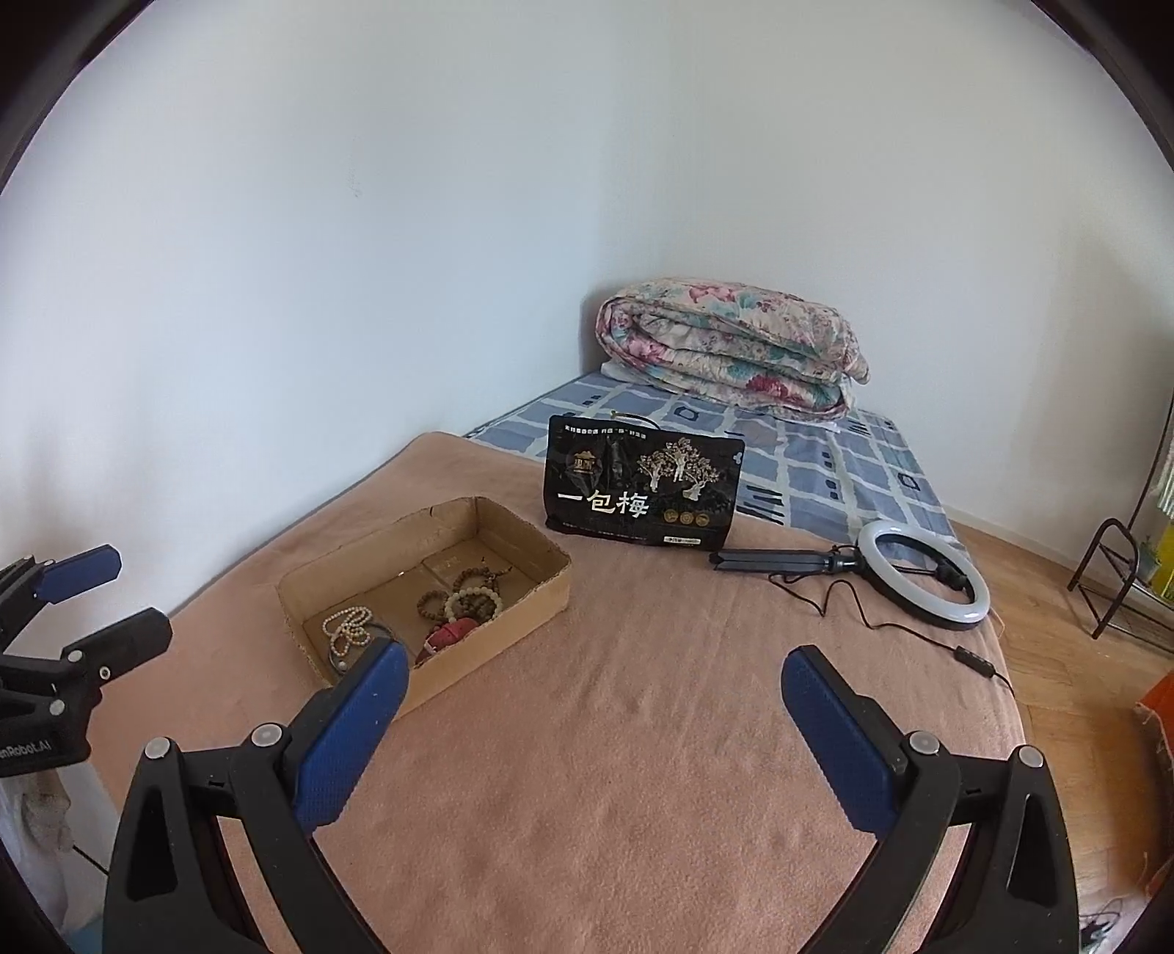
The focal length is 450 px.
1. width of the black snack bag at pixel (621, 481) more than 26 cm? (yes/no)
no
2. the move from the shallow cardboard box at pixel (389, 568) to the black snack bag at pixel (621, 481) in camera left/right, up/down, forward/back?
26 cm to the right, 10 cm up, 9 cm forward
